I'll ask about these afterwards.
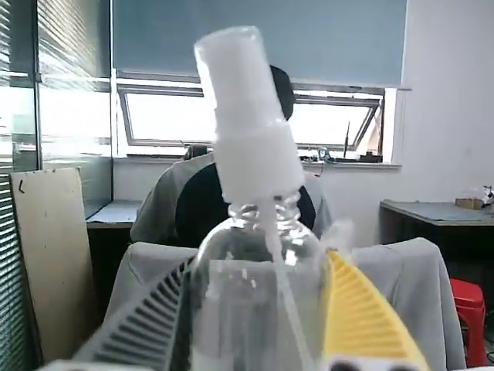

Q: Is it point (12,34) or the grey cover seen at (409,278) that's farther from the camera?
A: Point (12,34).
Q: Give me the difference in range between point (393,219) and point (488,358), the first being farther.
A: 0.67 m.
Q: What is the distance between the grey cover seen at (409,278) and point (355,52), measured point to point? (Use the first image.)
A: 1.89 m.
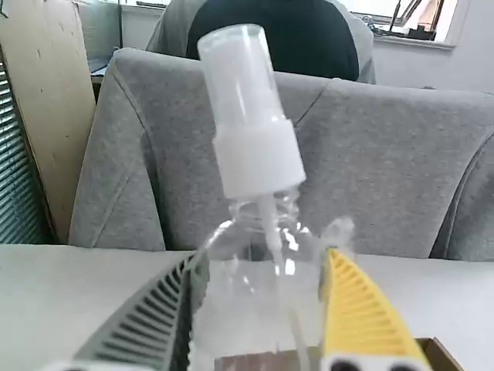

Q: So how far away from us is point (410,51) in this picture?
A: 1.86 m.
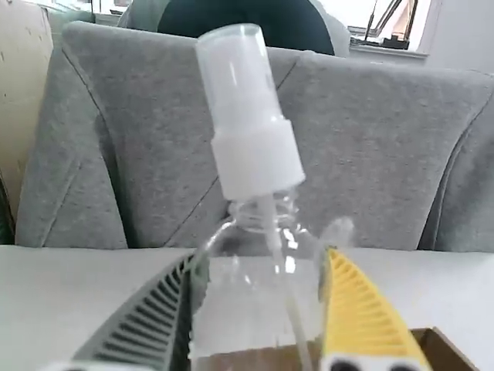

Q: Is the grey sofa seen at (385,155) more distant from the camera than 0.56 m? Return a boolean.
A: False
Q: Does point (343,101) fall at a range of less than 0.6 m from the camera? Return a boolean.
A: True
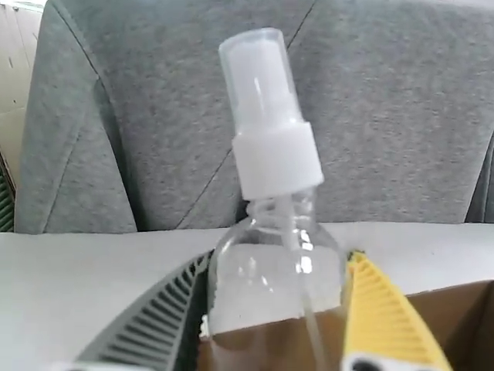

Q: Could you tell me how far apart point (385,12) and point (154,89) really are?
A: 0.17 m.
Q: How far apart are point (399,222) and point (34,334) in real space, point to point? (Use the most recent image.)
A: 0.29 m.
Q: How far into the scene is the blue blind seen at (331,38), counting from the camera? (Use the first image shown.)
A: 2.07 m.
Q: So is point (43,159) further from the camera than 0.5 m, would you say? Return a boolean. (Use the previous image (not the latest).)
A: False
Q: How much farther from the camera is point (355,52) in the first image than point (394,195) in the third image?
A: 1.75 m.
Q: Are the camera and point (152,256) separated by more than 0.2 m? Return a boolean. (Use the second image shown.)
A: True
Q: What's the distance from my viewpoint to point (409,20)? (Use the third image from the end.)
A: 1.92 m.
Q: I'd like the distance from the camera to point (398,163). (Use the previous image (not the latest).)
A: 0.33 m.
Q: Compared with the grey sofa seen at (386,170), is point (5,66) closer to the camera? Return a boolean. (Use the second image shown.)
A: False
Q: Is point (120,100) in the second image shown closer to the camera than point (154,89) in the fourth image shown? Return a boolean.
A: False
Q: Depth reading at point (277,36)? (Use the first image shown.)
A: 2.02 m.
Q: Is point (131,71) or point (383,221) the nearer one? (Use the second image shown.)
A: Point (131,71).
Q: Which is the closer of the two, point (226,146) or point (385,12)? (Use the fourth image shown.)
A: Point (385,12).
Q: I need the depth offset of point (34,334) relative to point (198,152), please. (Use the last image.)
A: -0.10 m.
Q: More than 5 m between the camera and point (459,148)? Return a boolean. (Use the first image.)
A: False
